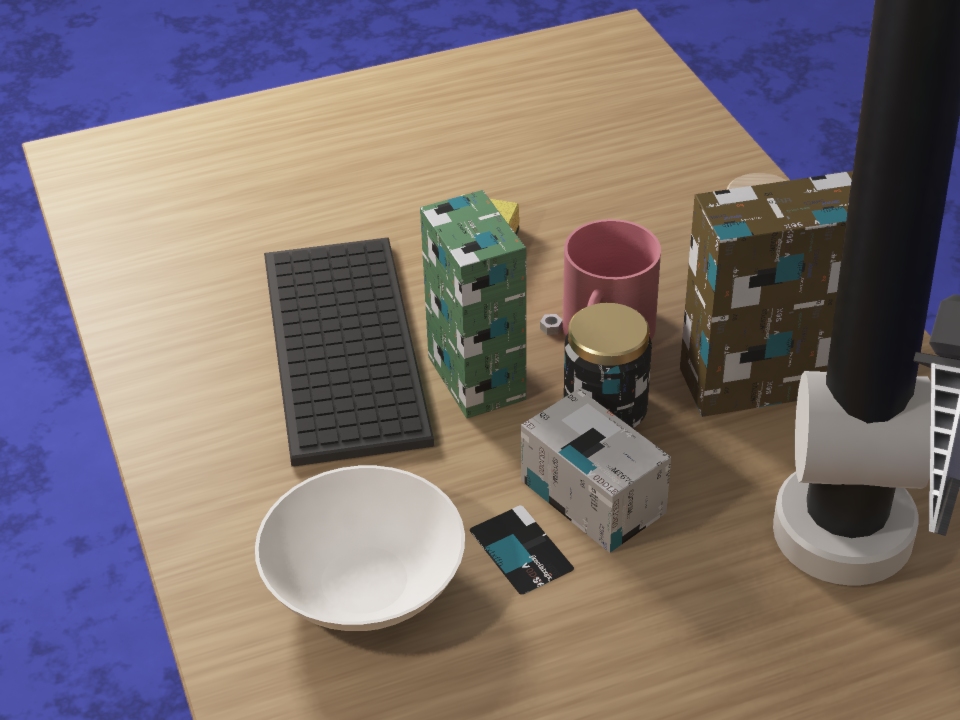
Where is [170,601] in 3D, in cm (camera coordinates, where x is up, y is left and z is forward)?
(-20.1, 25.7, 133.5)

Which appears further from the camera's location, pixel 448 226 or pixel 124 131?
pixel 124 131

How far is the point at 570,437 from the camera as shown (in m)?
1.367

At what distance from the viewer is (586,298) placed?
1507 millimetres

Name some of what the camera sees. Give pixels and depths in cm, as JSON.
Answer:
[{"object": "jar", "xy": [610, 359], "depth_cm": 140.3}, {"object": "keyboard", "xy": [345, 353], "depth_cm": 153.7}]

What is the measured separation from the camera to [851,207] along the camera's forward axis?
1.180 metres

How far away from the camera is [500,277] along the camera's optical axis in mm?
1392

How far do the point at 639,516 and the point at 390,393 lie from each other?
0.272m

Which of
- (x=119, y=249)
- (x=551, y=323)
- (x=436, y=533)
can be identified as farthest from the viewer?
(x=119, y=249)

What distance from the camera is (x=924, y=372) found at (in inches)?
59.90

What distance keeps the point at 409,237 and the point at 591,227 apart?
0.762 feet

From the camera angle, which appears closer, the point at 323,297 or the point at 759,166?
the point at 323,297

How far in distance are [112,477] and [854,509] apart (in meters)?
1.364

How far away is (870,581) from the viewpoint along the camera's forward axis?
4.351ft

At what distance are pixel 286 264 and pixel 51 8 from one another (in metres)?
1.994

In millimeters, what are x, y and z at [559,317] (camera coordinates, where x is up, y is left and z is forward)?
(42, -78, 1575)

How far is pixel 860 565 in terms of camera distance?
1.311 metres

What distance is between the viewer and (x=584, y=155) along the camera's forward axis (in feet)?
5.887
